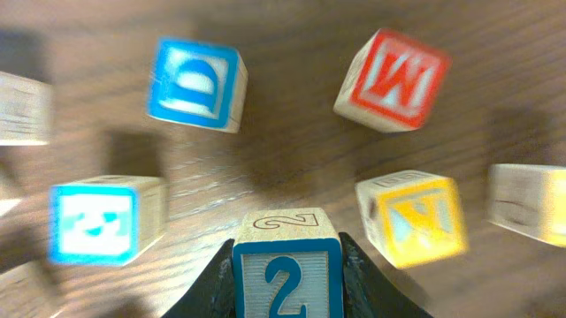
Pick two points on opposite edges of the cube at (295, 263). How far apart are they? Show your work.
Physical size ≈ 2.9 cm
Endpoints: (233, 263), (341, 263)
Size in the image = 341 - 233 = 108 px
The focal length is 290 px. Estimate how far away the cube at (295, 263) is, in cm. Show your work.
Distance from the camera = focal length · physical size / size in the image = 290 · 2.9 / 108 = 7.8 cm
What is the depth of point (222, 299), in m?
0.068
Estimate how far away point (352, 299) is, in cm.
7.4
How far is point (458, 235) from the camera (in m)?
0.113
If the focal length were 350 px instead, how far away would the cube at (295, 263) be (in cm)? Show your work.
Distance from the camera = focal length · physical size / size in the image = 350 · 2.9 / 108 = 9.4 cm
